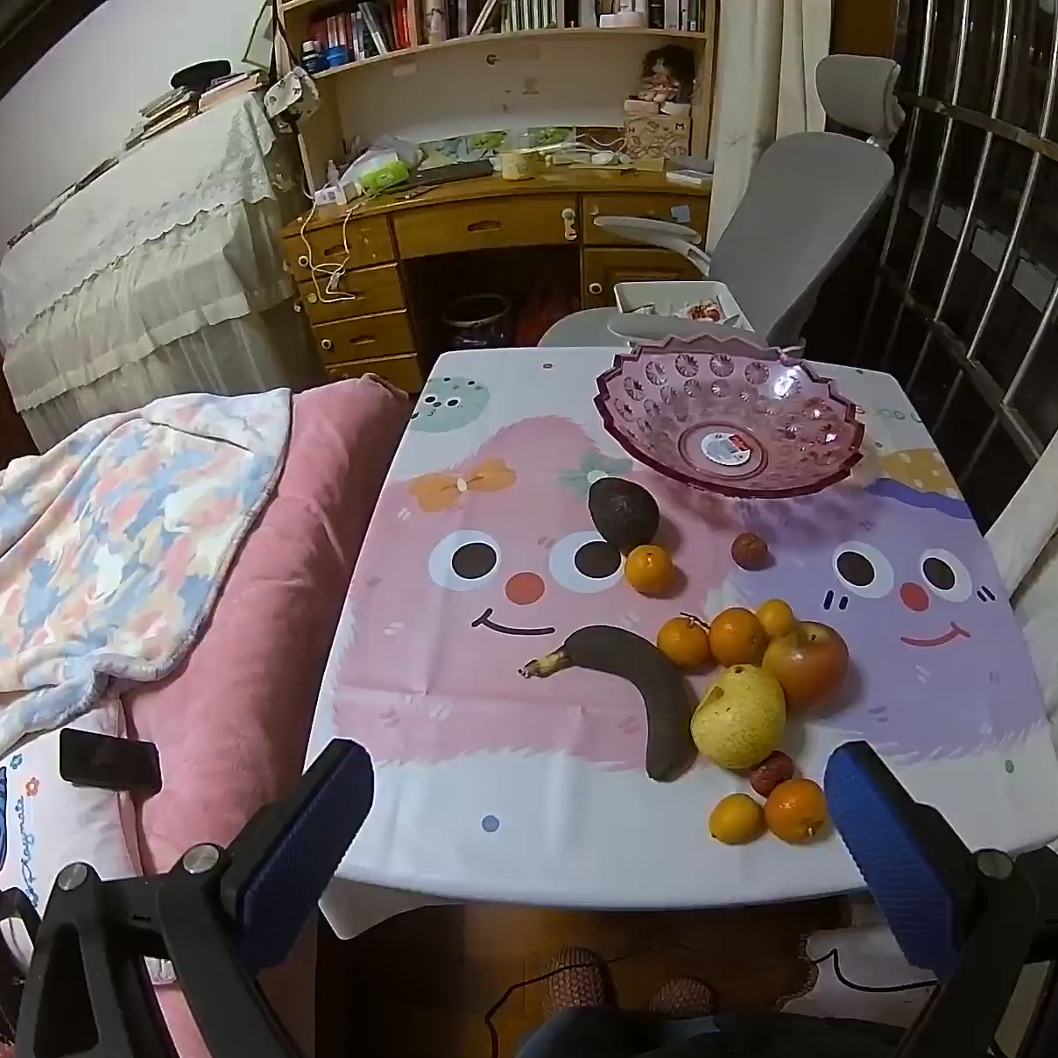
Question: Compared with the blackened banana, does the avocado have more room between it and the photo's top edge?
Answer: No.

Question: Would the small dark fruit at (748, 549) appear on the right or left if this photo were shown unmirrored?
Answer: Right.

